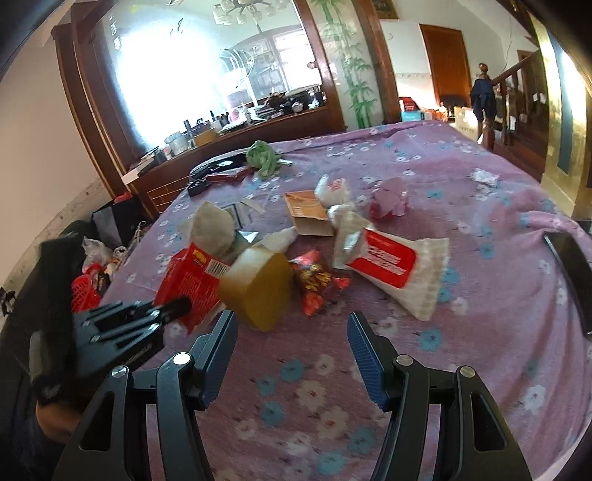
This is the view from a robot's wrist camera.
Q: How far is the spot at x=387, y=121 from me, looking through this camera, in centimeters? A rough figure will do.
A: Looks like 82 centimeters.
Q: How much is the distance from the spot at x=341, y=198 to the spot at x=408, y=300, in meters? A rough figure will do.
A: Somewhere around 0.17 meters.
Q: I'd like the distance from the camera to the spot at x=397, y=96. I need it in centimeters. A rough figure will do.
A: The spot at x=397, y=96 sits about 67 centimeters away.
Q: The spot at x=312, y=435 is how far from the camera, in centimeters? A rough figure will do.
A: Maybe 13 centimeters.
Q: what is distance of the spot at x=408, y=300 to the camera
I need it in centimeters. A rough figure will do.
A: Approximately 18 centimeters.
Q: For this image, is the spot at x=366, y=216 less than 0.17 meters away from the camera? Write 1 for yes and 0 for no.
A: 0
